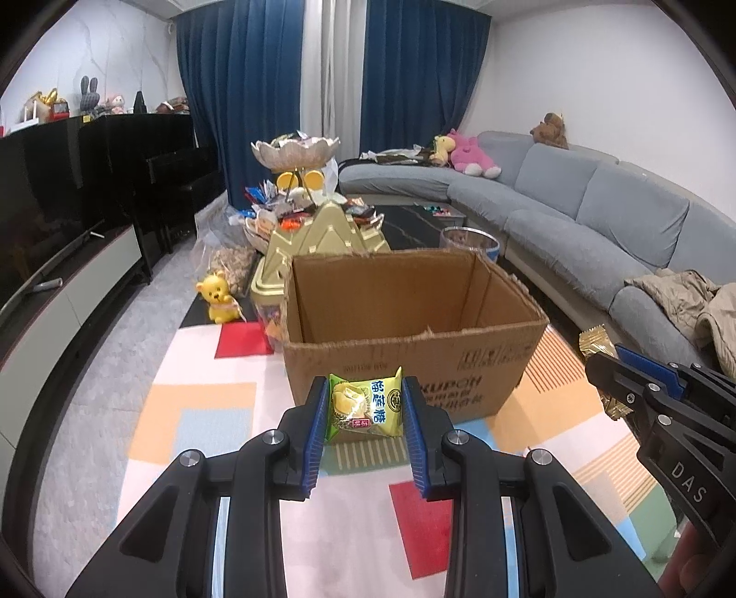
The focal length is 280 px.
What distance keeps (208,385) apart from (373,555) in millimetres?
297

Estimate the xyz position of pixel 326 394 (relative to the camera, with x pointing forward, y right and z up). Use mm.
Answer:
(108, -15, -32)

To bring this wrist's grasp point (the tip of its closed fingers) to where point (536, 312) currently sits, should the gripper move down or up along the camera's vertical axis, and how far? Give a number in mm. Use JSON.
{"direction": "up", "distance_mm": 35}

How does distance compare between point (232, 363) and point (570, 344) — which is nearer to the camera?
point (232, 363)

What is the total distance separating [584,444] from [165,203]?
2302 millimetres

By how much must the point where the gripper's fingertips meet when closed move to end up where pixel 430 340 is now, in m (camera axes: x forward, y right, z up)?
(0.074, 0.049, 0.014)

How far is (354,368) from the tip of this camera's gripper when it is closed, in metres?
0.08

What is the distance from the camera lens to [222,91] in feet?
5.65

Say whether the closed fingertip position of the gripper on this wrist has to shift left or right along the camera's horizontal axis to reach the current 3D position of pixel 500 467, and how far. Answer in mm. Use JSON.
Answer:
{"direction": "right", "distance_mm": 40}

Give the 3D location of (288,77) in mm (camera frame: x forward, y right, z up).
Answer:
(1780, -672, 2065)

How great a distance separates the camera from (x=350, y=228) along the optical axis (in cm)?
34.9

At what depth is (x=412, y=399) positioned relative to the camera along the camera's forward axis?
100mm

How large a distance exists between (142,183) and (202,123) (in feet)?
4.36

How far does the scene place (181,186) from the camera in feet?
4.93

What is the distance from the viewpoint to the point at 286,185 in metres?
1.20

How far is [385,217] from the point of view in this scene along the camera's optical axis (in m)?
0.94

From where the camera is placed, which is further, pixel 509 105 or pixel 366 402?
pixel 509 105

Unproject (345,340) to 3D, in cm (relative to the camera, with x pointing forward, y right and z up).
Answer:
(38.4, -2.6, -3.8)

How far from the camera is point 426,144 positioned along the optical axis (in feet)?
7.89

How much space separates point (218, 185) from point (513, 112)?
282.8 centimetres

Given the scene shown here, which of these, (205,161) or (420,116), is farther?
(420,116)

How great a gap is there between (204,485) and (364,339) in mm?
332

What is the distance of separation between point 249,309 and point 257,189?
587 millimetres

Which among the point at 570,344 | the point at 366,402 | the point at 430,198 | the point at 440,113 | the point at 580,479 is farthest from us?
the point at 440,113

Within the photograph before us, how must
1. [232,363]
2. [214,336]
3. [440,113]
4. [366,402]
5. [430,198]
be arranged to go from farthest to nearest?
[440,113] → [430,198] → [214,336] → [232,363] → [366,402]

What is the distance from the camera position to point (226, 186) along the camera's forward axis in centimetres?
223.4

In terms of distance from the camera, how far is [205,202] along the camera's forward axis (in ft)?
6.02
